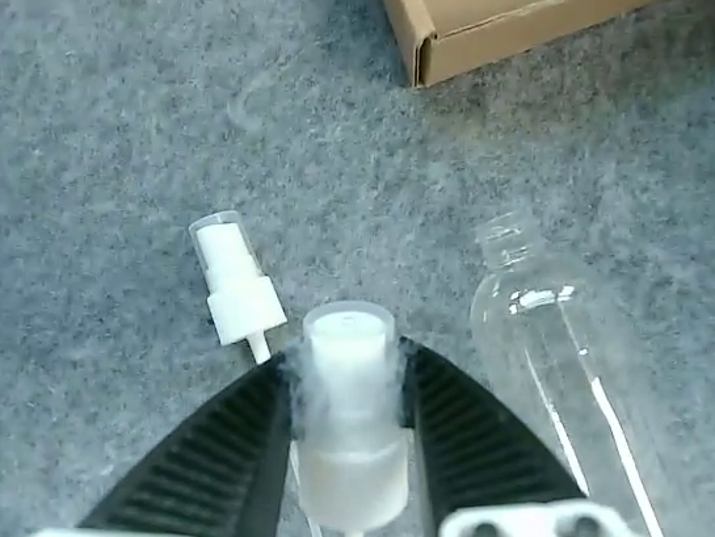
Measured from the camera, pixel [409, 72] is 0.19 m away.
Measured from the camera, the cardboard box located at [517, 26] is 0.17 m away.
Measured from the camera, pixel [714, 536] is 0.19 m away.
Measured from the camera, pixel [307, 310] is 0.20 m away.
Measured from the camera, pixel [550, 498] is 0.08 m away.
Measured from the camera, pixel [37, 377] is 0.21 m away.
